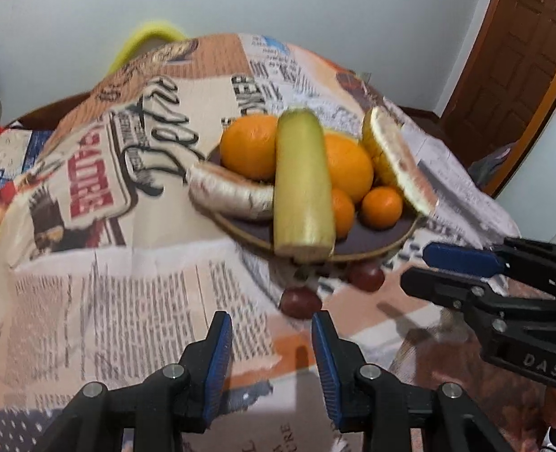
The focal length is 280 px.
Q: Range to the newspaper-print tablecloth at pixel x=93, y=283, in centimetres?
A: about 14cm
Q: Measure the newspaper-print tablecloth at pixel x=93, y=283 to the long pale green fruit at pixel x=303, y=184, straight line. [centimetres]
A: about 14cm
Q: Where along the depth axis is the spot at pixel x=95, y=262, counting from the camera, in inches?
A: about 6in
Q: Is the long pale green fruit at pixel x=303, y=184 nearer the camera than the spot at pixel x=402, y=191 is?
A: yes
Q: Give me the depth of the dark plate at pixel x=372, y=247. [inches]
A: about 7in
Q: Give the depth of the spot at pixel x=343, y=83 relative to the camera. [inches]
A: about 20in
